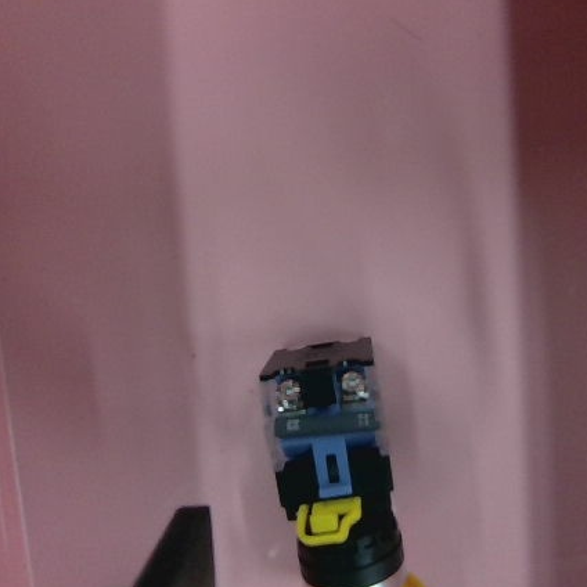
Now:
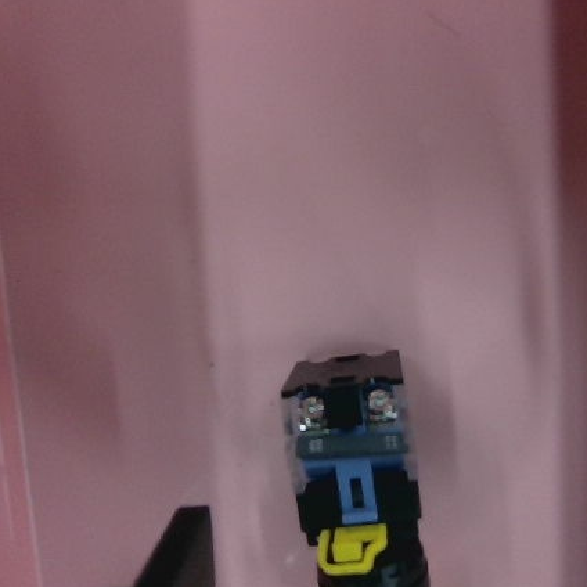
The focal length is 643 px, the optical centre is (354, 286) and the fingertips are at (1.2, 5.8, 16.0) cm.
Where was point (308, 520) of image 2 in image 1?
[287, 496]
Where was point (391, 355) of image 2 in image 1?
[362, 341]
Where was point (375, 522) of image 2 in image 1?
[350, 496]
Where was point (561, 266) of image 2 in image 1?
[520, 258]
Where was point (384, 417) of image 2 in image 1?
[356, 397]
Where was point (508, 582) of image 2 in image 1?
[477, 554]
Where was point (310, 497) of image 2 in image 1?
[289, 474]
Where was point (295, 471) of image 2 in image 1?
[274, 450]
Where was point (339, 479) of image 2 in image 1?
[316, 456]
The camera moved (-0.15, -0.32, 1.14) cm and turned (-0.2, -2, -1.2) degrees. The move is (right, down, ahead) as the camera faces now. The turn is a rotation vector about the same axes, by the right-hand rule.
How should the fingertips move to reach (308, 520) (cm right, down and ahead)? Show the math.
Match in image 1: (287, 496)
Lens distortion: small
With the camera's turn undone = (287, 496) rotated by (0.2, 2, 1.2) degrees = (305, 492)
Shift in y = 492 - 520 = -28 px
Pixels from centre = 492 - 286 = 206 px
Depth = (focal length × move down - pixels from centre × move ahead) / shift = (643 × (-0.32) - 206 × 1.14) / (-28) = (-205.76 - 234.84) / (-28) = -440.6 / (-28) = 15.7 cm
Right of the camera = (x - centre x) × depth / focal length = (308 - 354) × 15.7 / 643 = -1.1 cm
Down from the camera = (y - centre y) × depth / focal length = (520 - 286) × 15.7 / 643 = 5.7 cm
From the fingertips = (right, down, depth) - fingertips = (-1.1, 5.7, 15.7) - (1.2, 5.8, 16.0) = (-2.3, -0.1, -0.3) cm
Between the fingers? maybe
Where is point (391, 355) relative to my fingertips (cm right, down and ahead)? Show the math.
Match in image 1: (362, 341)
Lens distortion: small
With the camera's turn undone = (362, 341) rotated by (0.2, 2, 1.2) degrees = (383, 339)
Shift in y = 339 - 355 = -16 px
Pixels from centre = 339 - 286 = 53 px
Depth = (focal length × move down - pixels from centre × move ahead) / shift = (643 × (-0.32) - 53 × 1.14) / (-16) = (-205.76 - 60.42) / (-16) = -266.18 / (-16) = 16.6 cm
Right of the camera = (x - centre x) × depth / focal length = (391 - 354) × 16.6 / 643 = 1.0 cm
Down from the camera = (y - centre y) × depth / focal length = (355 - 286) × 16.6 / 643 = 1.8 cm
From the fingertips = (right, down, depth) - fingertips = (1.0, 1.8, 16.6) - (1.2, 5.8, 16.0) = (-0.2, -4.0, 0.6) cm
Between the fingers? no
